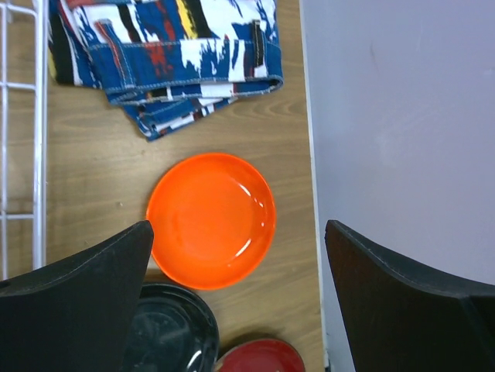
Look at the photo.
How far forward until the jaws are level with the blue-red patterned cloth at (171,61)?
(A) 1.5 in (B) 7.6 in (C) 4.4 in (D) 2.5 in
(B) 7.6 in
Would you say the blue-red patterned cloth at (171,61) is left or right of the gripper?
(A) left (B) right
(A) left
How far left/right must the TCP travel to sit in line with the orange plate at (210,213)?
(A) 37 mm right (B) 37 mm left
(B) 37 mm left
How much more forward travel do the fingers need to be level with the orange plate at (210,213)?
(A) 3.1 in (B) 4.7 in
(B) 4.7 in
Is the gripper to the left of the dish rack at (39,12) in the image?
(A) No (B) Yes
(A) No
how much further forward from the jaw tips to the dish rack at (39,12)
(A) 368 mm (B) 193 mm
(B) 193 mm
